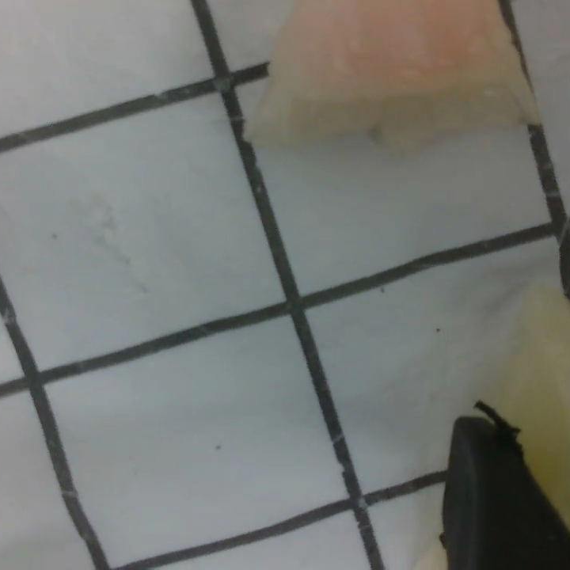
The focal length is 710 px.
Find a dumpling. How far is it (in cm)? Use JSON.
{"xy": [398, 70], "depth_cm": 12.0}
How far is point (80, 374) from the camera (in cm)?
12.7
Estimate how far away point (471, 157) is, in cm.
12.6
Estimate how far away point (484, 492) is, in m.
0.088
